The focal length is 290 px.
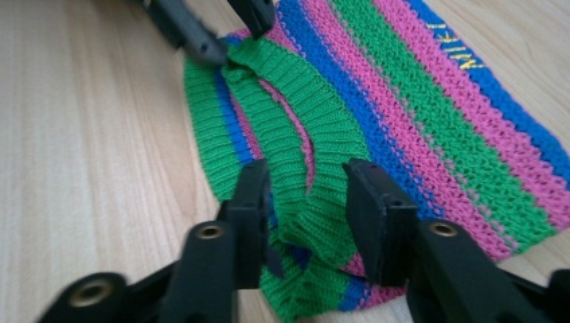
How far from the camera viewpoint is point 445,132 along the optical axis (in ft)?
0.427

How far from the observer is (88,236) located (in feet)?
0.401

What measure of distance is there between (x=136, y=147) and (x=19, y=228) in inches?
2.23

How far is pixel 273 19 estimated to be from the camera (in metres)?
0.143

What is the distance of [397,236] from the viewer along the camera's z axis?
70 mm

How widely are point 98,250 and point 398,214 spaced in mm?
118

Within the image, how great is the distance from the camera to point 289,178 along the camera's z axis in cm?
11.4

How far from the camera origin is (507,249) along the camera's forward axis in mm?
110

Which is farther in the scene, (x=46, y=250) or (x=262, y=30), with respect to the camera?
(x=262, y=30)

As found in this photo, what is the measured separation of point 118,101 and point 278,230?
0.118m

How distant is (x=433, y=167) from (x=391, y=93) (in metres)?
0.049

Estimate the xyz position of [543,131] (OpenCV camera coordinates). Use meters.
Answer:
(0.106, -0.012, 0.118)

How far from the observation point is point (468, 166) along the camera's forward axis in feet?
0.389

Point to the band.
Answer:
(303, 202)

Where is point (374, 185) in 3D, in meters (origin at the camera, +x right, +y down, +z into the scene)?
(0.024, 0.006, 0.079)

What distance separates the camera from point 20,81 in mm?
162

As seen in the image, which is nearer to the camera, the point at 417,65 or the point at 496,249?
the point at 496,249

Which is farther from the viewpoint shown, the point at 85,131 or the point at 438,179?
the point at 85,131
